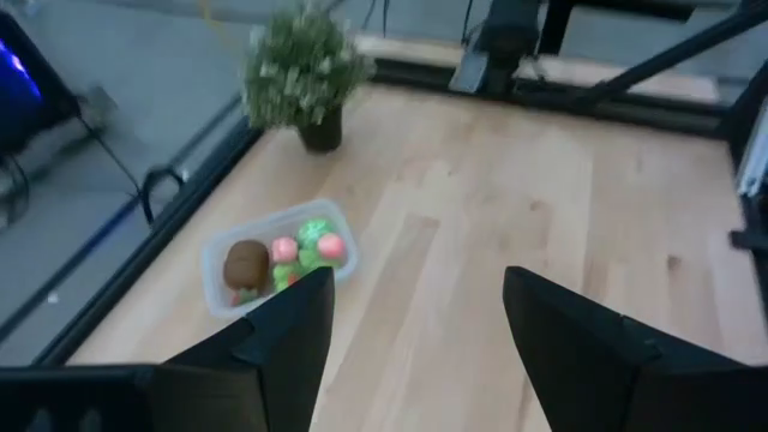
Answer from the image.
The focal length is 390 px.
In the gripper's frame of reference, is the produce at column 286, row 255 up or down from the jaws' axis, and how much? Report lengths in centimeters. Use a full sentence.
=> The TCP, moving up or down in the gripper's own frame to center on the produce at column 286, row 255, needs to go 14 centimeters down.
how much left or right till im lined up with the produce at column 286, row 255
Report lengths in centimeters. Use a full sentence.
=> In the left-right direction, the produce at column 286, row 255 is displaced from the claw by 13 centimeters left.
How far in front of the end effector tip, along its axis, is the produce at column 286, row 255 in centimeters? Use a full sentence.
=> Along where the gripper points, the separation between its tips and the produce at column 286, row 255 is 31 centimeters.
